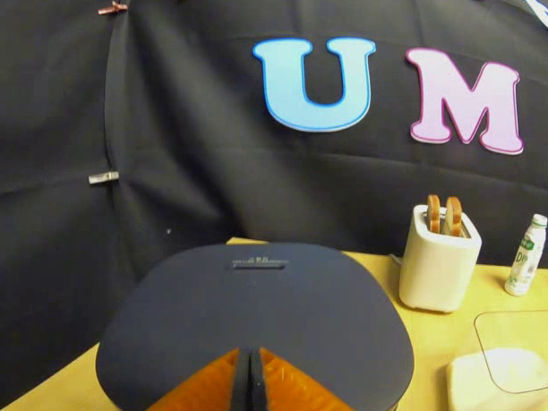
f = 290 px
the toaster distance to camera = 44.3cm
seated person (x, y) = Not in this picture
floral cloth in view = No
point column 252, row 374 distance to camera = 10.8cm
